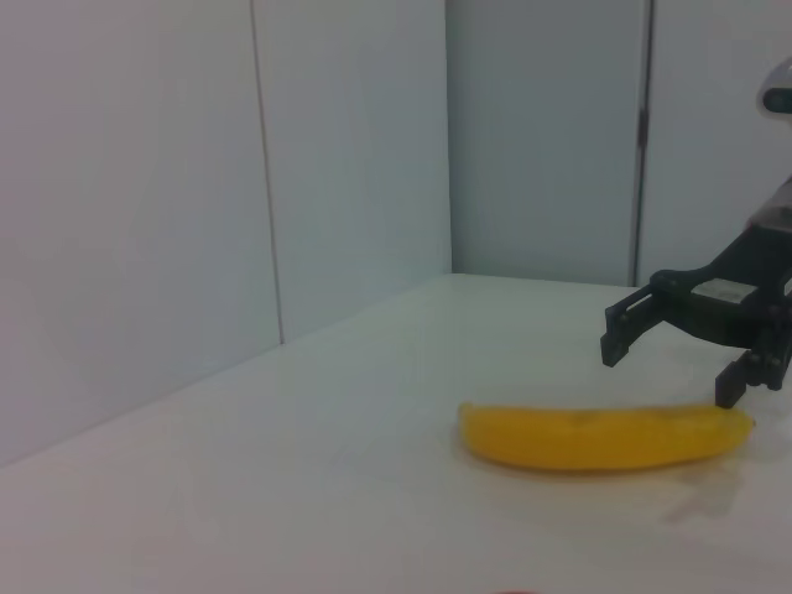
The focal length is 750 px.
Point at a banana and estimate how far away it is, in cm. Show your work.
Pixel: (595, 436)
Edge pixels: (462, 436), (745, 439)
Span in pixels = √((745 - 462)² + (439 - 436)²) = 283 px
Physical span ≈ 18.1 cm
Distance = focal length · physical span / span in pixels = 750 · 18.1 / 283 = 48.0 cm
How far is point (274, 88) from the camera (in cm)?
71.7
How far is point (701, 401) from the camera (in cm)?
57.9
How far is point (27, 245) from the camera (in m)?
0.52
